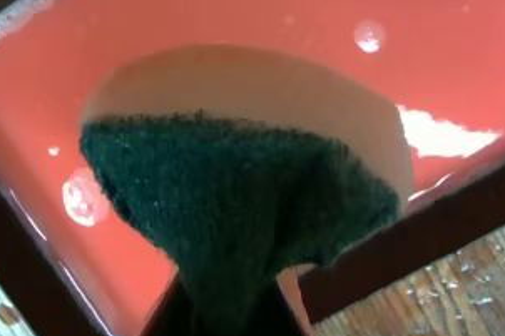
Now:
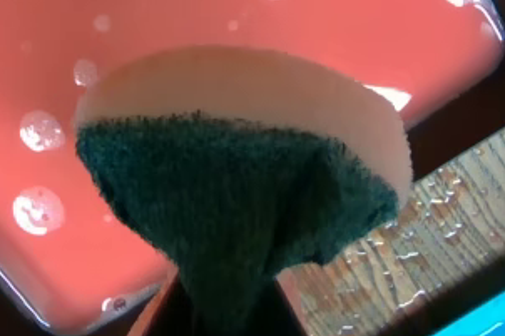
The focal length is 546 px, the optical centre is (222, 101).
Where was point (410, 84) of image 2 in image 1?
[494, 127]
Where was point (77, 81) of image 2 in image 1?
hidden
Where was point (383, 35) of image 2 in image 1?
[470, 75]
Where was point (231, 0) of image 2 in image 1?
[318, 33]
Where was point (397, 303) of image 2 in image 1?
out of view
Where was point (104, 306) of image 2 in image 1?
hidden
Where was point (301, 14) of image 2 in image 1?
[387, 49]
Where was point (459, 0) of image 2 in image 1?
out of view
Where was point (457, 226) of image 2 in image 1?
out of view
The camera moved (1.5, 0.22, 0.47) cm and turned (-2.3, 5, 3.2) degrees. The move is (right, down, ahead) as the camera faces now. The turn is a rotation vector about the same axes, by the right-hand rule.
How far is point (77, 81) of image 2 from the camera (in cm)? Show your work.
Match in image 1: hidden, so can't triangulate
Depth ≈ 23.7 cm
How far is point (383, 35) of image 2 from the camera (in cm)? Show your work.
Match in image 1: (470, 75)
Lens distortion: small
Corrected for the turn = (470, 75) rotated by (2.3, -5, -3.2) degrees = (413, 42)
Parallax in x = 413 − 383 = 30 px
Pixels from centre = 413 − 222 = 191 px
Depth = (focal length × move right − pixels from centre × move ahead) ÷ parallax = (546 × 1.5 − 191 × 0.47) ÷ 30 = (819 − 89.77) ÷ 30 = 729.23 ÷ 30 = 24.3 cm
